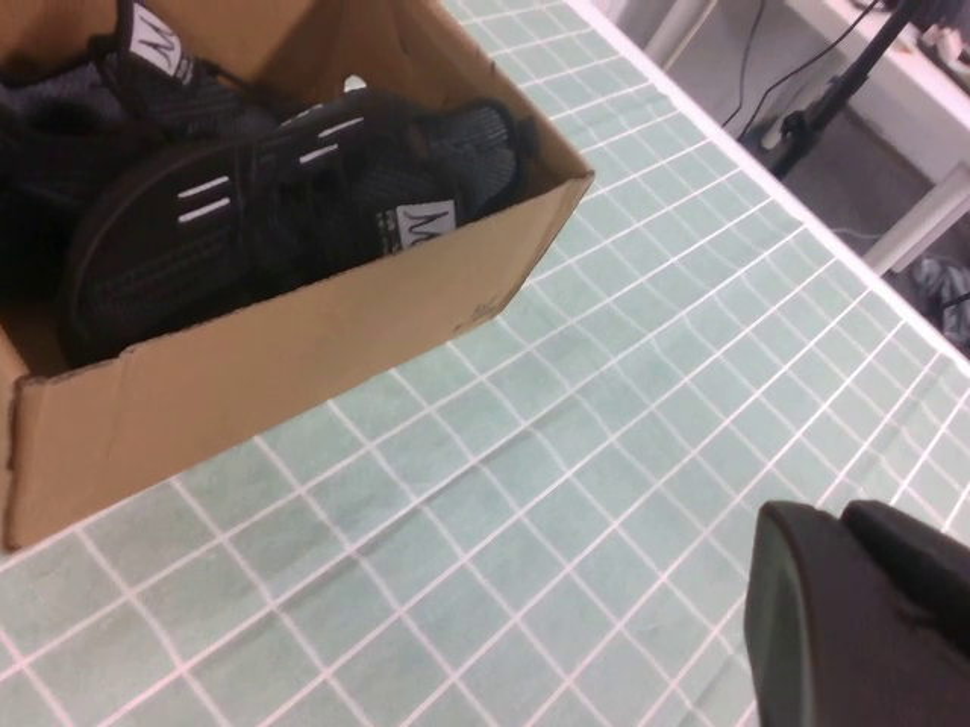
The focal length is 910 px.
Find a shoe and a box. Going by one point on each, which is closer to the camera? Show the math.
Shoe: pixel (214, 227), depth ≈ 40.9 cm
Box: pixel (99, 432), depth ≈ 34.4 cm
Depths: 34.4 < 40.9
Closer: box
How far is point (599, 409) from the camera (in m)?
0.558
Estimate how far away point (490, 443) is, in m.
0.509
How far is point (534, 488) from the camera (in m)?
0.503
